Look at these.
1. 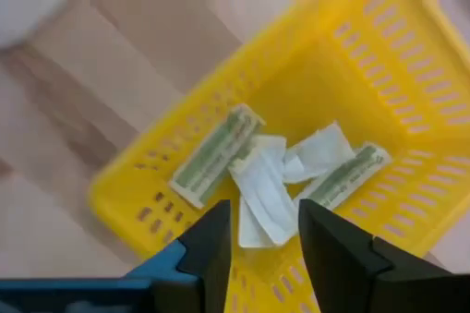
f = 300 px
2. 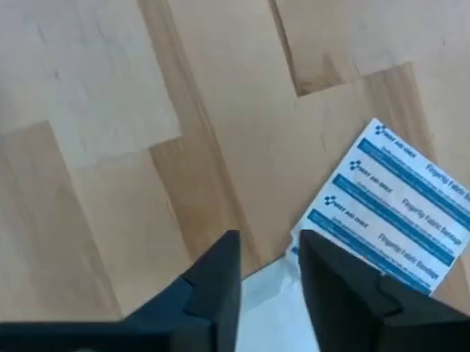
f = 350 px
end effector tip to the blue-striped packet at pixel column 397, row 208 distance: 54 mm.
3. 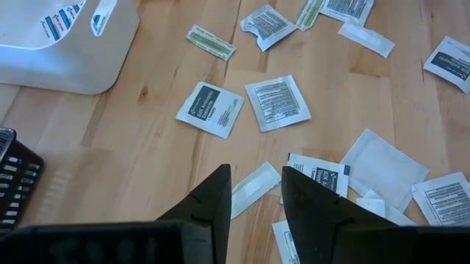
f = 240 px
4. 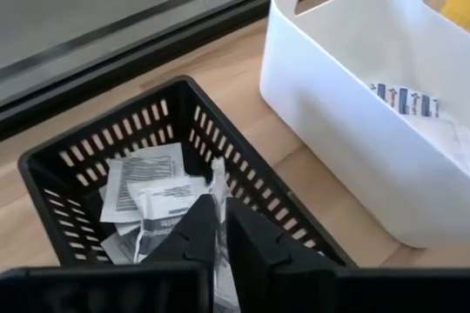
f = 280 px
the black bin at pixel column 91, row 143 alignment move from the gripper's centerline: 75 mm to the left, 6 mm up.
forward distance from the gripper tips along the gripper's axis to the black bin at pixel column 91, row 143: 67 mm.
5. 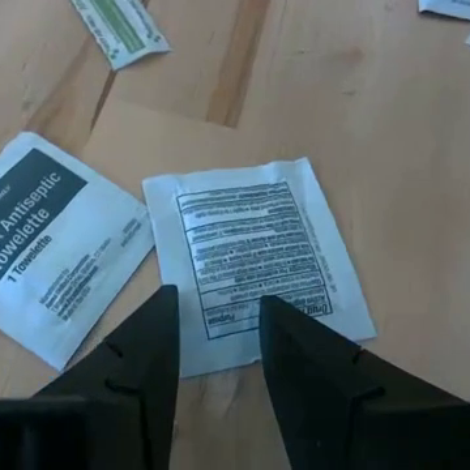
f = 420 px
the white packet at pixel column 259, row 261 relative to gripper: 11 mm to the right, 10 mm up, 11 mm forward.
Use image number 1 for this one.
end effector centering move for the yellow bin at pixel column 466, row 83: 88 mm to the right, 43 mm up.
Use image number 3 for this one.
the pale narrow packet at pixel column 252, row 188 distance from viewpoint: 214 mm.
